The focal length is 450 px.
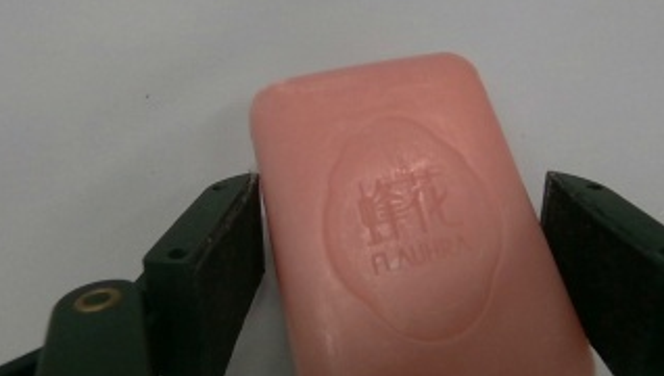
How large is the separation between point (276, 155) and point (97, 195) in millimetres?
55

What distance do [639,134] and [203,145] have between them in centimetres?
12.0

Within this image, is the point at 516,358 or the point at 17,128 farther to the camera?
the point at 17,128

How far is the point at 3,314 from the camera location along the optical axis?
107mm

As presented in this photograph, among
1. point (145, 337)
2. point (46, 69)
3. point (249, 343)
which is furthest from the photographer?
point (46, 69)

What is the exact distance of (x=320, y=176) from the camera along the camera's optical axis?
0.295 ft

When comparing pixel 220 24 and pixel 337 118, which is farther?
pixel 220 24

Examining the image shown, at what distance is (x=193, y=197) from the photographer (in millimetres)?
117

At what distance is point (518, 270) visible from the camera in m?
0.083

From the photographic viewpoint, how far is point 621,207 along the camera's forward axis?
74 millimetres

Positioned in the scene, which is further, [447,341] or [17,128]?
[17,128]

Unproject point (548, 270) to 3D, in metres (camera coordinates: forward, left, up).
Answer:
(0.076, -0.037, -0.014)

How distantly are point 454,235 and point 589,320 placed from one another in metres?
0.027

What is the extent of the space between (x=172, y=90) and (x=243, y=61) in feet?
0.070

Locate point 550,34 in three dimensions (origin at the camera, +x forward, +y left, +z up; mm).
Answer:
(134, -67, 47)

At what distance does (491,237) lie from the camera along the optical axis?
8.6 centimetres

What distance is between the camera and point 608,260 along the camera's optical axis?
7.0cm

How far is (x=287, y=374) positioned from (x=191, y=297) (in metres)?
0.046

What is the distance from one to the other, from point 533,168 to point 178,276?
0.310 feet

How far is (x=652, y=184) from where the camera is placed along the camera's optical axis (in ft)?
0.381

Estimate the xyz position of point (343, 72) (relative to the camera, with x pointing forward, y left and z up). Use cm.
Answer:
(10.0, -0.3, 2.6)

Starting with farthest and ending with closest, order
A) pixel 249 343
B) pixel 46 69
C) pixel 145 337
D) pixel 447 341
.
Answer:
pixel 46 69
pixel 249 343
pixel 447 341
pixel 145 337

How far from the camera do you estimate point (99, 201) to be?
0.384ft
